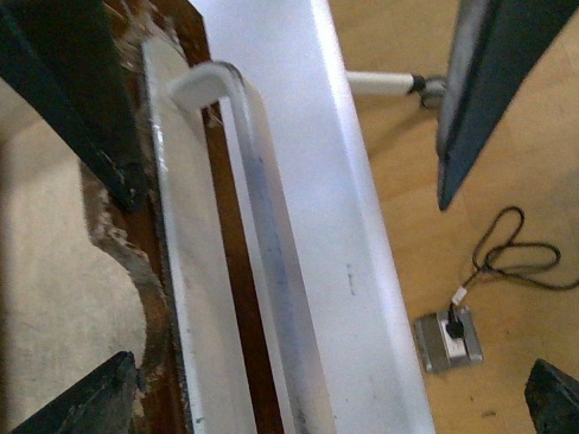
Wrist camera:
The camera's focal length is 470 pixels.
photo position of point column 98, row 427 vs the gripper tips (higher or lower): lower
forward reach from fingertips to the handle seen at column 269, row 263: 2 inches
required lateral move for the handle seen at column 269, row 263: left
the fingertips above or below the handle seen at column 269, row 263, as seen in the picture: below
